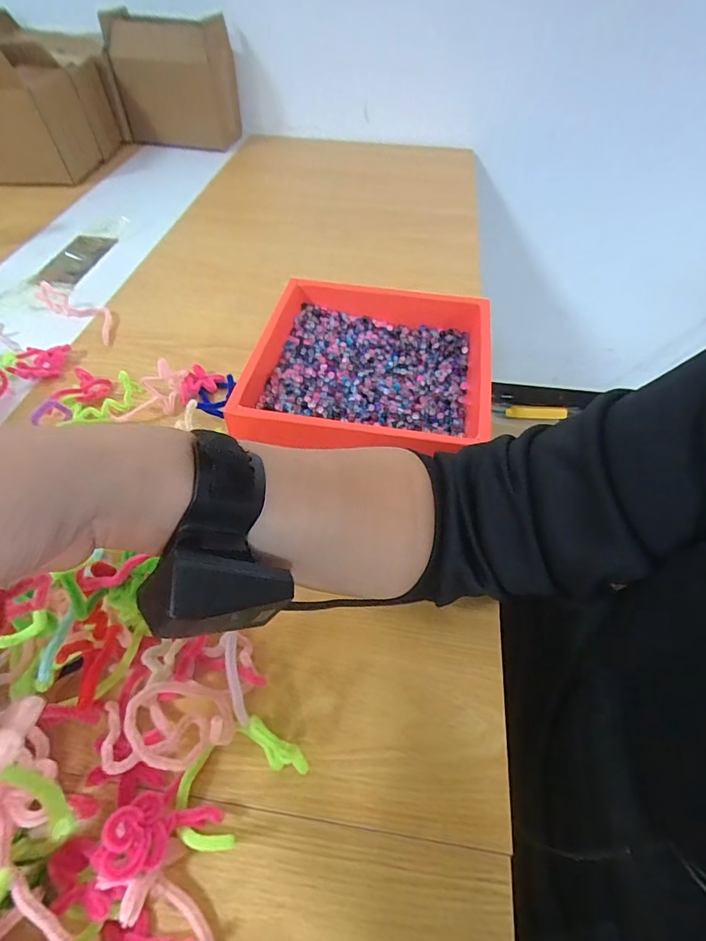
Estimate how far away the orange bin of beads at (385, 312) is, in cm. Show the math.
Opposite edges: (226, 403), (491, 423)
Real span ≈ 28.0 cm
Span in pixels = √((491 − 226)² + (423 − 403)²) = 266 px
Focal length ≈ 460 px
Distance from the camera = focal length × real span / span in pixels = 460 × 28.0 / 266 = 48.4 cm
